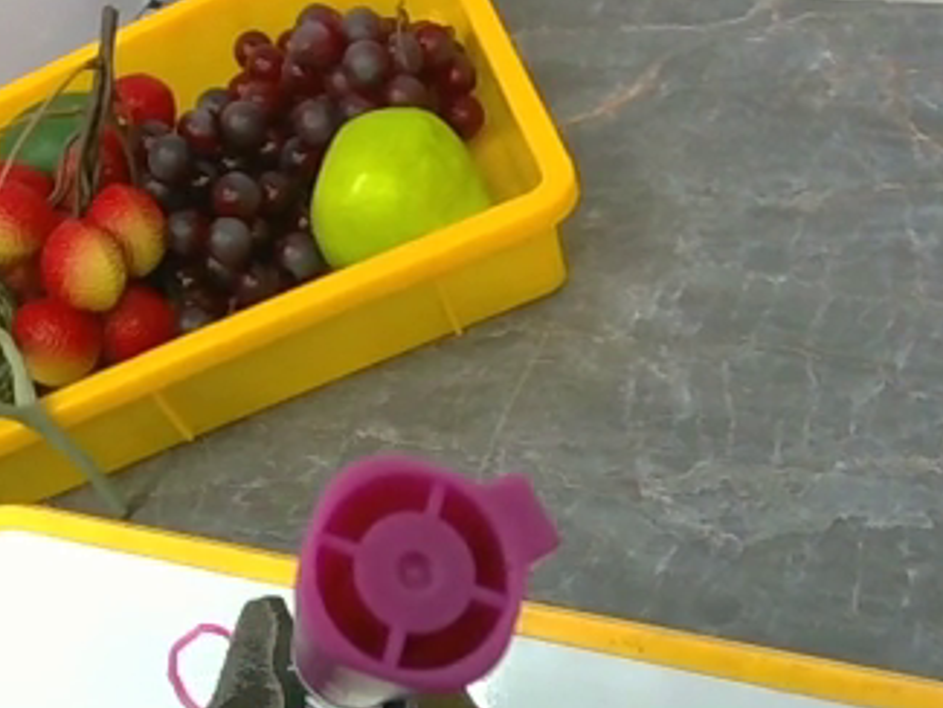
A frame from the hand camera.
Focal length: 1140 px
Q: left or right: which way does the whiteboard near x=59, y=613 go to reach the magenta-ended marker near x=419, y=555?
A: Right.
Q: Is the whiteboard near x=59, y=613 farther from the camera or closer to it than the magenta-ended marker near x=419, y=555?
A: Farther.
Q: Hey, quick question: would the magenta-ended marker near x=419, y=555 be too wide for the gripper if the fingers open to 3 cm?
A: No.
